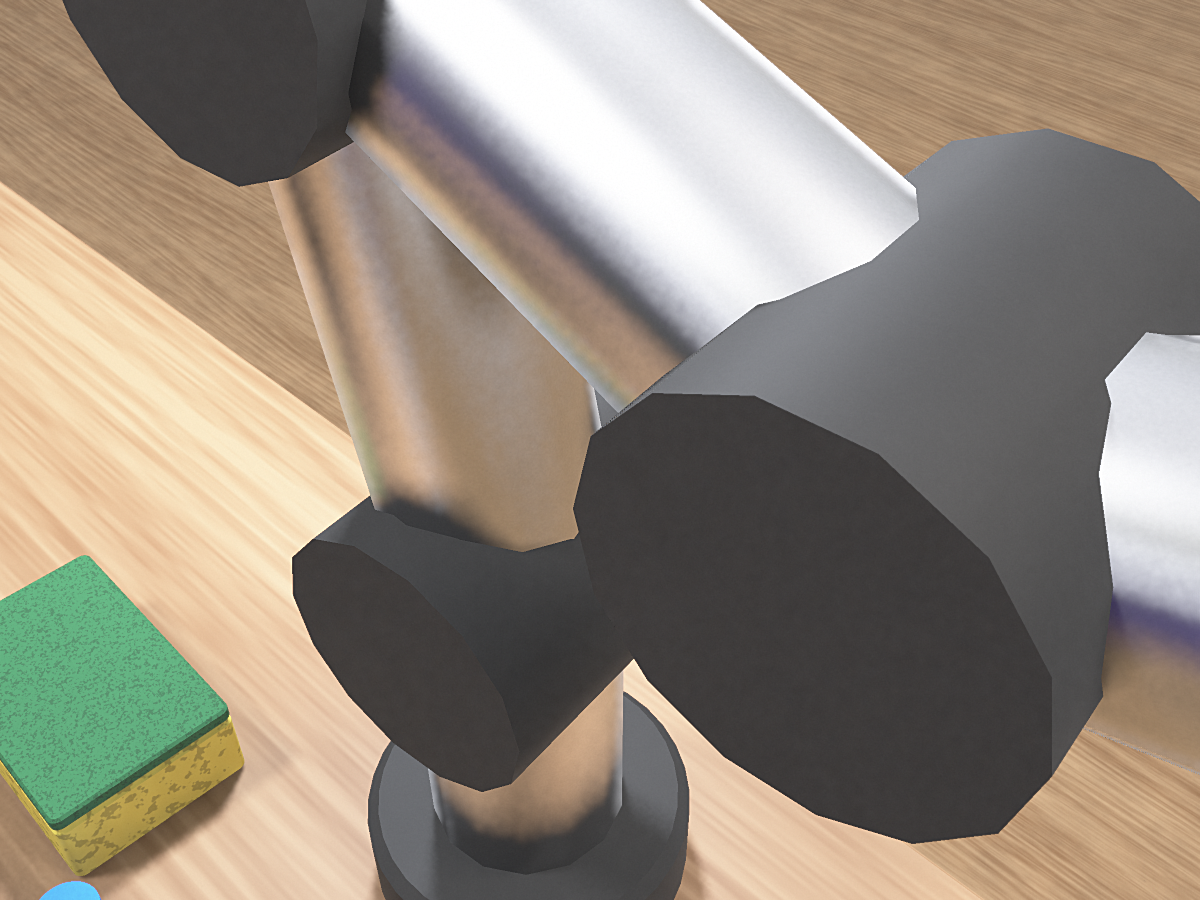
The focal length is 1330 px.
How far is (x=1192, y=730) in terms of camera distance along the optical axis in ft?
0.584

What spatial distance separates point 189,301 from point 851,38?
1589 mm

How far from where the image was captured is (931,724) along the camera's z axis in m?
0.184

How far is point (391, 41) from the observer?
0.737 ft

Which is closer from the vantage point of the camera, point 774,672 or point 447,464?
point 774,672

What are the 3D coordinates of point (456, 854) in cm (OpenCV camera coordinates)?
(-4.5, 12.7, 41.9)

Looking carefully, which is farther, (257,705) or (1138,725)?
(257,705)

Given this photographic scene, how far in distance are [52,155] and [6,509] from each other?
2263 millimetres

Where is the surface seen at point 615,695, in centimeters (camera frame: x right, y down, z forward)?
(0.4, 7.1, 38.5)

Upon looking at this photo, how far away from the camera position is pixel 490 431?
0.303 metres

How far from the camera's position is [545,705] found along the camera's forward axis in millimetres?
325

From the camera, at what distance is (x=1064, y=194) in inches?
8.10

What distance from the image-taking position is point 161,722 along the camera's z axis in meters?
0.456

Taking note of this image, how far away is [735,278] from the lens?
7.88 inches

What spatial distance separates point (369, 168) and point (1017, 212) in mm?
127

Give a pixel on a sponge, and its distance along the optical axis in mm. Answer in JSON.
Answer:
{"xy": [102, 716], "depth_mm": 458}

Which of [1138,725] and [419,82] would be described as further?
[419,82]

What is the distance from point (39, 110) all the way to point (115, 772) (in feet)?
8.631
